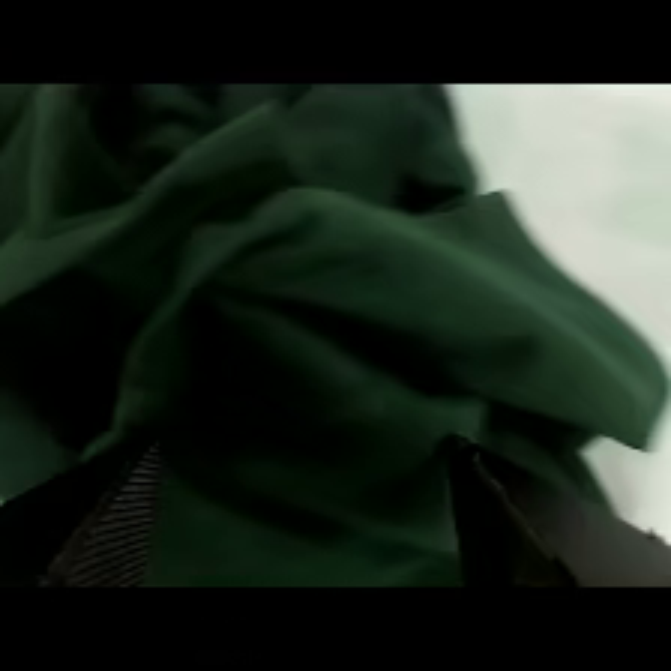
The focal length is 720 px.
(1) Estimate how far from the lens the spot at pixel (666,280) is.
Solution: I'd say 266 mm.
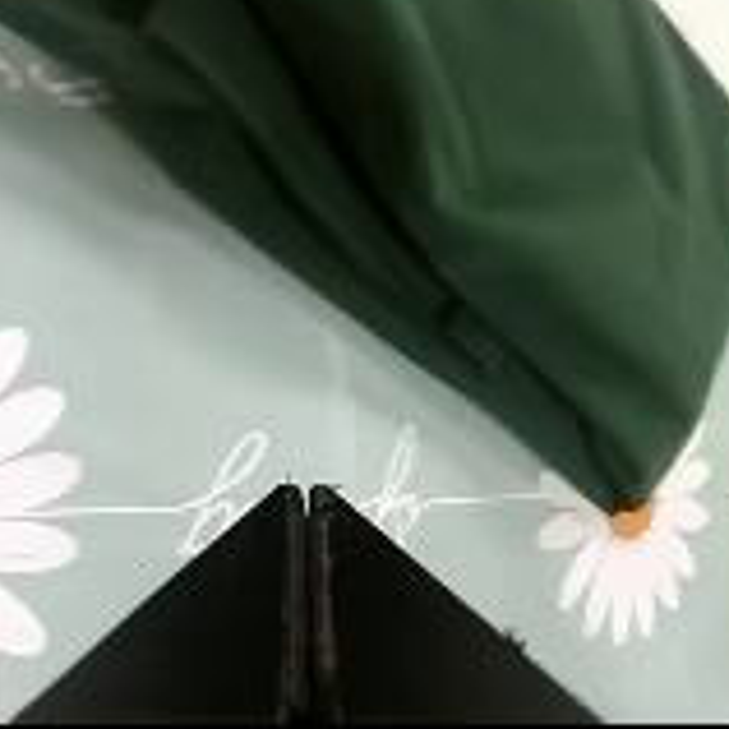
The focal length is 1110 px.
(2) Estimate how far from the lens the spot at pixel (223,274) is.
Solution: I'd say 327 mm.
